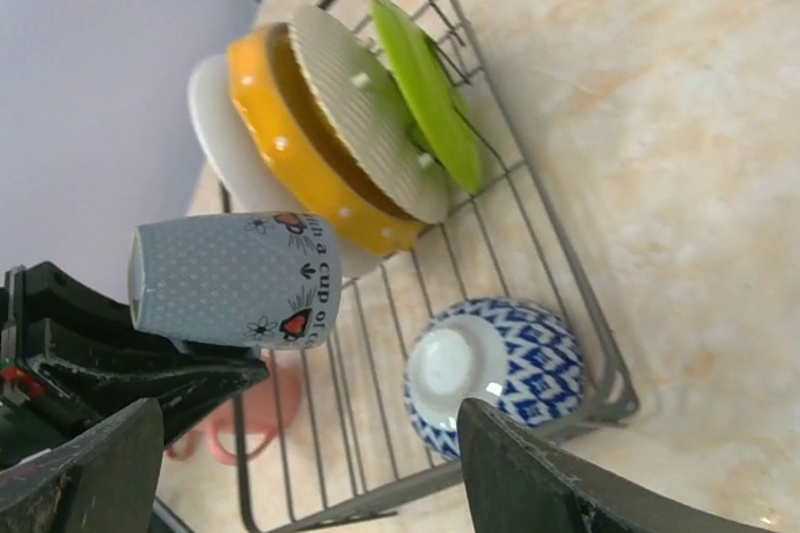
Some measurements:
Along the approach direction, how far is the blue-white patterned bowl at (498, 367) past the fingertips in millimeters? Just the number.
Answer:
111
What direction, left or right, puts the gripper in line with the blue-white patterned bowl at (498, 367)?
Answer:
right
